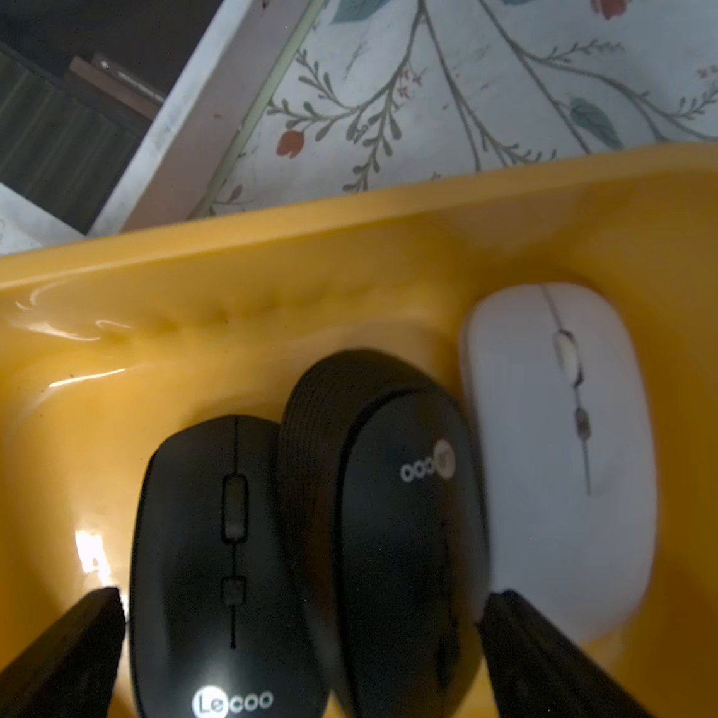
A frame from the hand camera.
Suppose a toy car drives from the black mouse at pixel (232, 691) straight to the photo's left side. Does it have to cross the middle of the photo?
No

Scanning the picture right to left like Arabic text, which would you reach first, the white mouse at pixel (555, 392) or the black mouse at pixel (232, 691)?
The white mouse

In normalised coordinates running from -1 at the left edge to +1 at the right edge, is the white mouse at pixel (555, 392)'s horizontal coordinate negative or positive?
Positive

